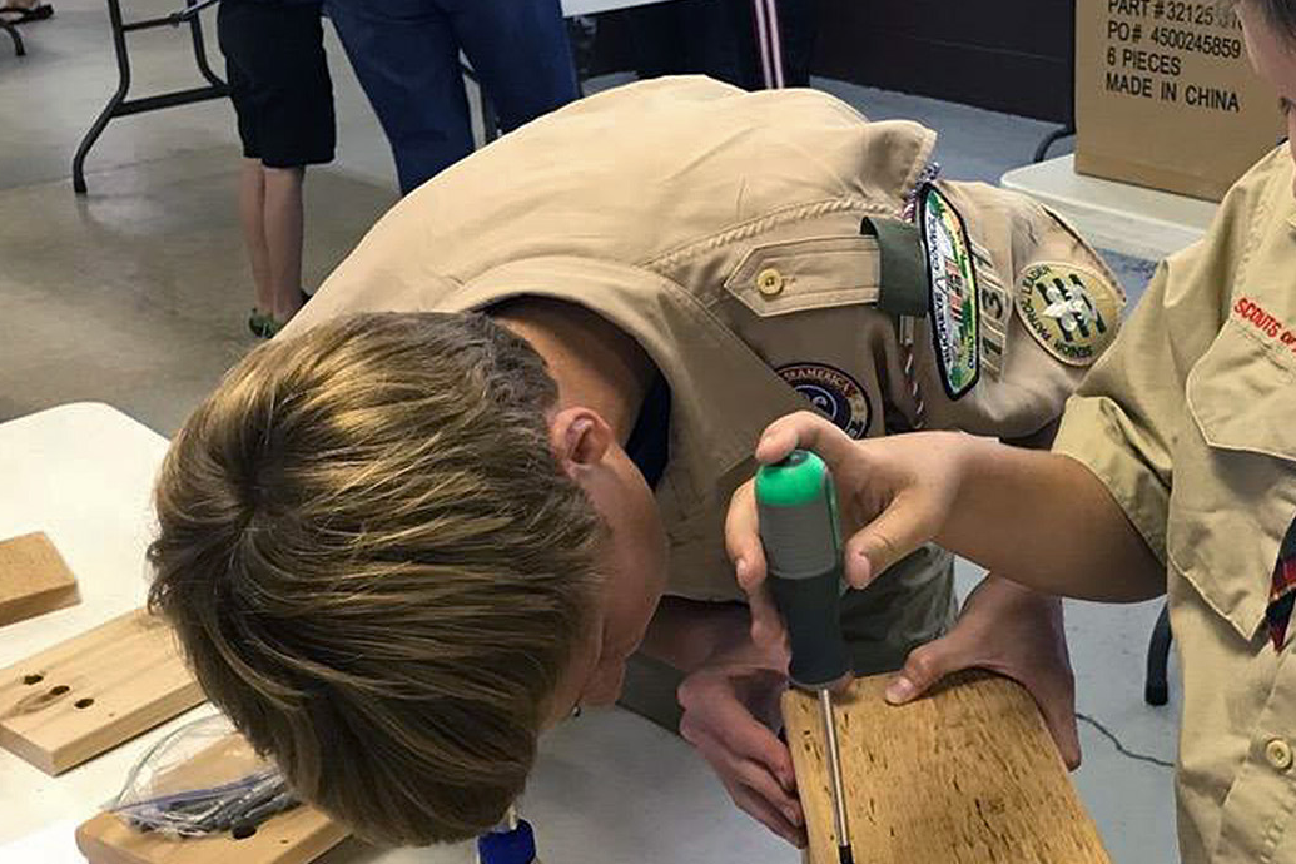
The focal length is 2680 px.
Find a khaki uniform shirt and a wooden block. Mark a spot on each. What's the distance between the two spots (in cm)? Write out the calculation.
Khaki uniform shirt: at (751, 279), depth ≈ 152.4 cm
Wooden block: at (83, 694), depth ≈ 154.4 cm
Gap across the image ≈ 45.4 cm
Depth gap = 154.4 − 152.4 = 2.0 cm
Distance = √(gap across the image² + depth gap²) = √(45.4² + 2.0²) = 45.4 cm
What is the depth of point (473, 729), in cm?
126.8
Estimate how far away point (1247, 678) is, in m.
1.354
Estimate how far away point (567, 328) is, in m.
1.483
